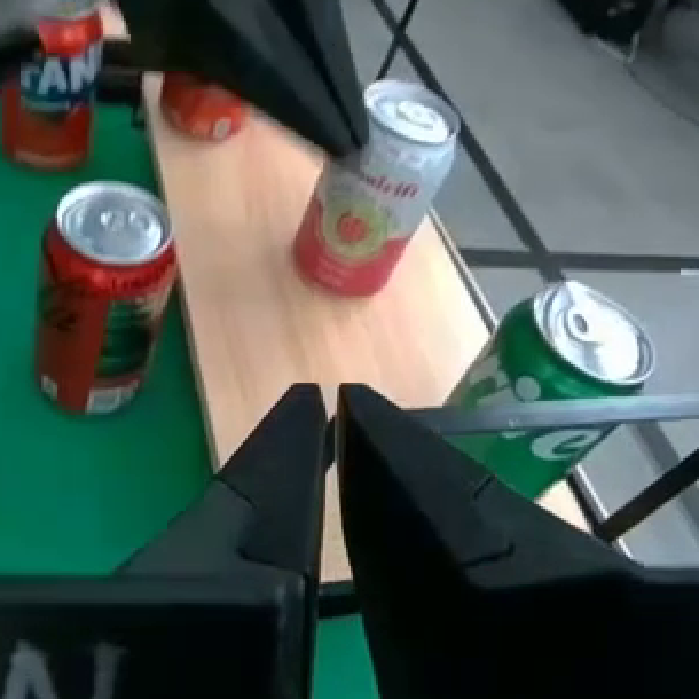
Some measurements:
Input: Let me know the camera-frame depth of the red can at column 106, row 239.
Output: Around 0.341 m.
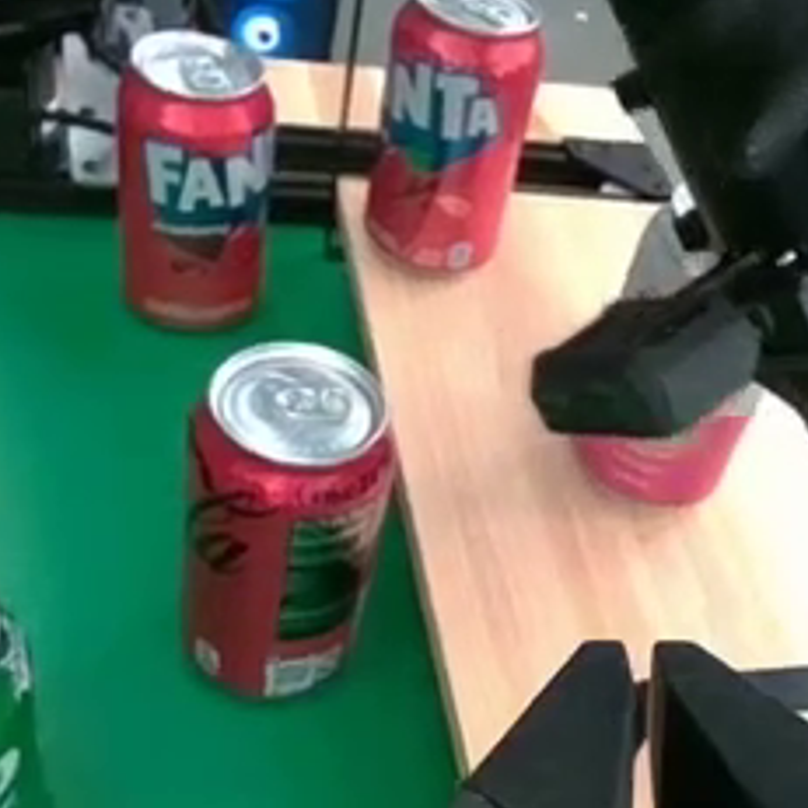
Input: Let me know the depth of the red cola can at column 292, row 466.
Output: Around 0.334 m.
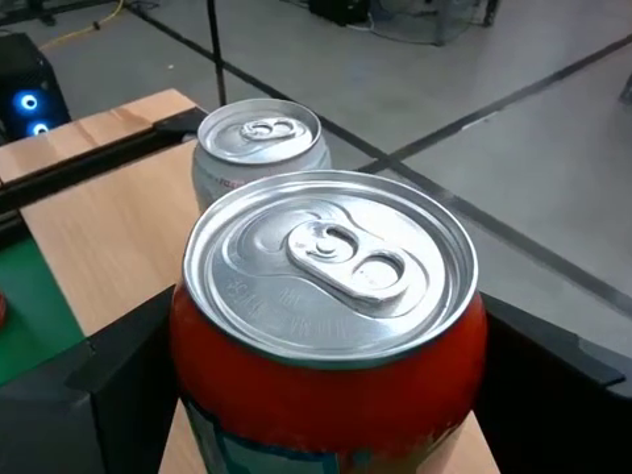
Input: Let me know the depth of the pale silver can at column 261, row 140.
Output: Around 0.176 m.
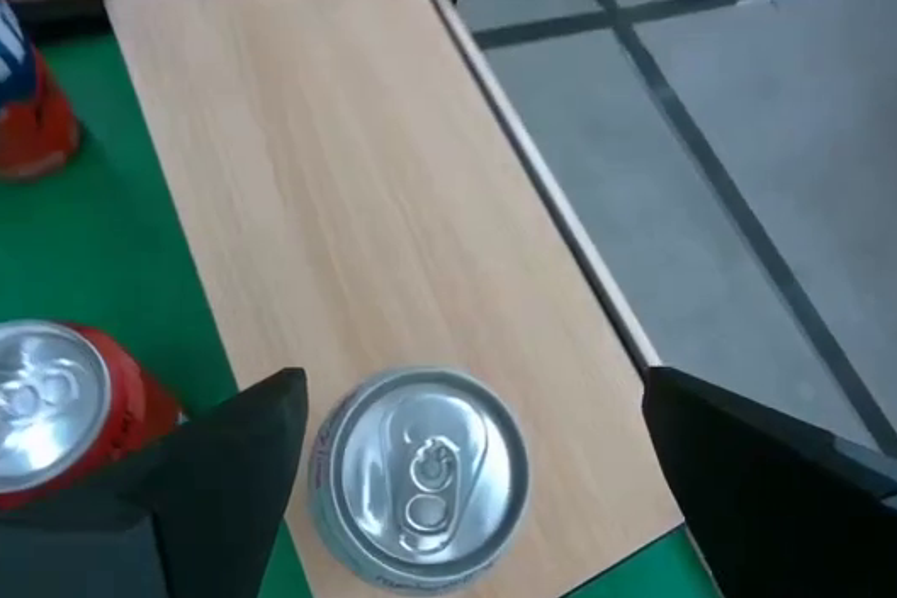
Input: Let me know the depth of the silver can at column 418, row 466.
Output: Around 0.145 m.
